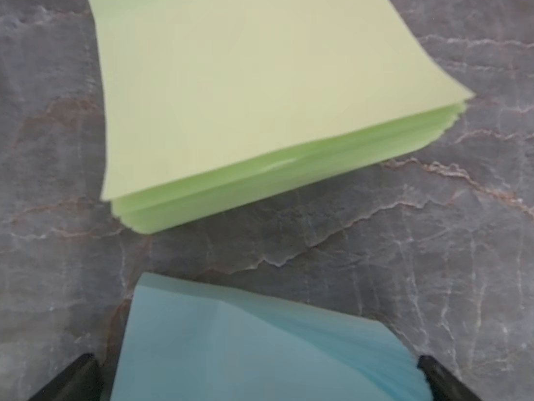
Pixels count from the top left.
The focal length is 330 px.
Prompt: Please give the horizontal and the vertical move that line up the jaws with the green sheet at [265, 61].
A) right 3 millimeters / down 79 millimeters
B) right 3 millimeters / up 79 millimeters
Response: B

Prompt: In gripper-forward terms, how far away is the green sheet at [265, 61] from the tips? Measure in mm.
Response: 19 millimeters

